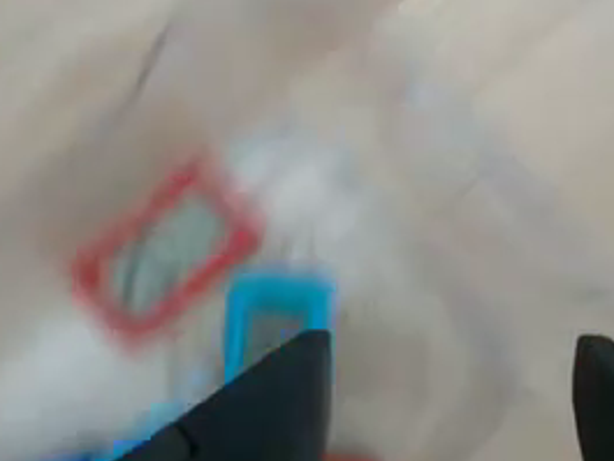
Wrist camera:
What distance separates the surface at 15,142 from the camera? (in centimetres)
around 27.5cm
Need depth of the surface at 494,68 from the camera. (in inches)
around 11.1in
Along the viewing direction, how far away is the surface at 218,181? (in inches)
around 10.9in
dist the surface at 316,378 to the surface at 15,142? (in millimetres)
around 215mm
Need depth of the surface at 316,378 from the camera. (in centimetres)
around 9.2cm
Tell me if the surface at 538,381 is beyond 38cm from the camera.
no
